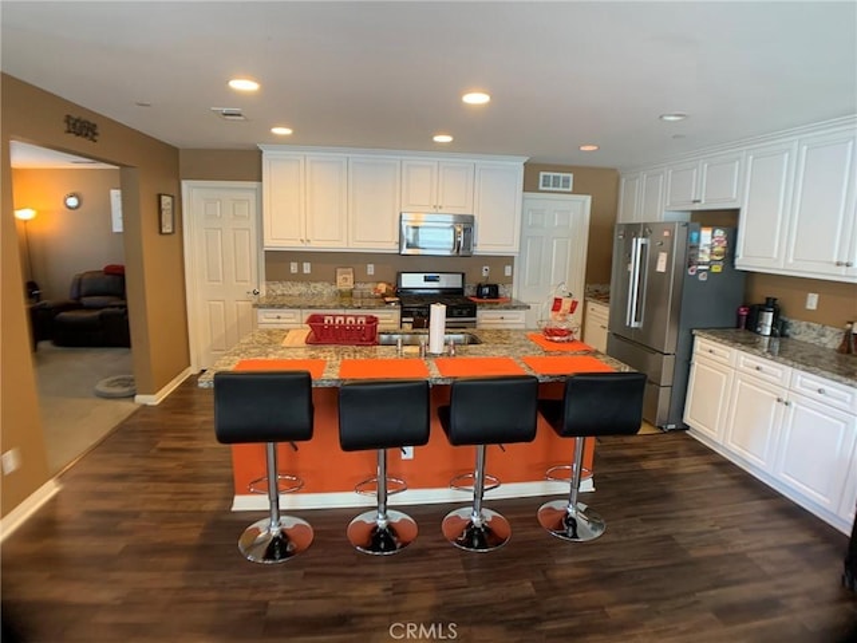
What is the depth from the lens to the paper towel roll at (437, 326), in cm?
295.7
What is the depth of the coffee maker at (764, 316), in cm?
387.5
